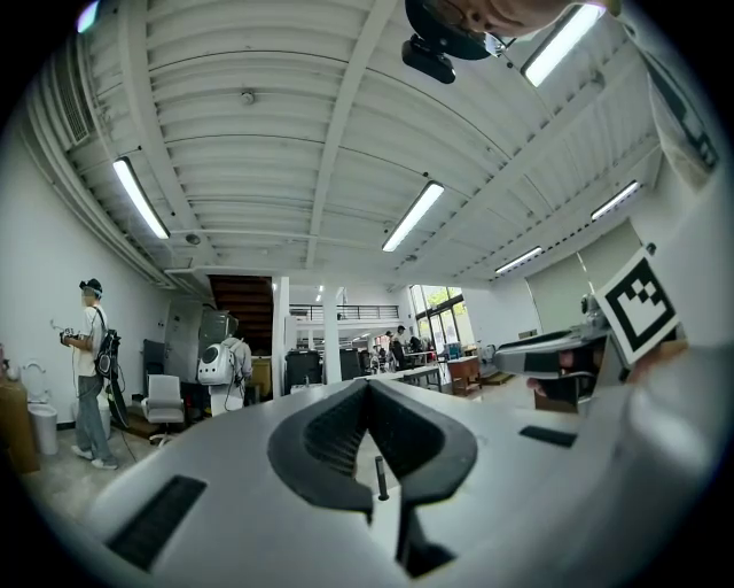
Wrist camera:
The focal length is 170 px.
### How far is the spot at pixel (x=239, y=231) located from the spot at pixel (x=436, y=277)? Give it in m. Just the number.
4.117

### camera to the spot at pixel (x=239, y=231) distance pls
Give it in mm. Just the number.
1816

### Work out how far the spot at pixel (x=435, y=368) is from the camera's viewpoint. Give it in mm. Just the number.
2985

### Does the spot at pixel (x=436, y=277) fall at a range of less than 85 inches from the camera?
nope

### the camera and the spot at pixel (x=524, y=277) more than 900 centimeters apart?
nope

